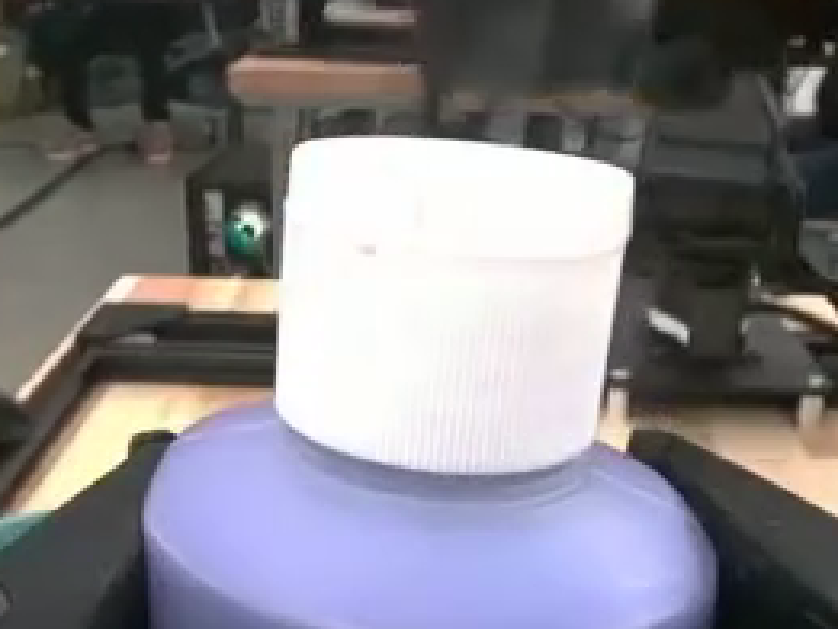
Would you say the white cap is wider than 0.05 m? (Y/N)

N

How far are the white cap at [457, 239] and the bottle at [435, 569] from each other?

0.023 m

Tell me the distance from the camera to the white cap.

0.073 m

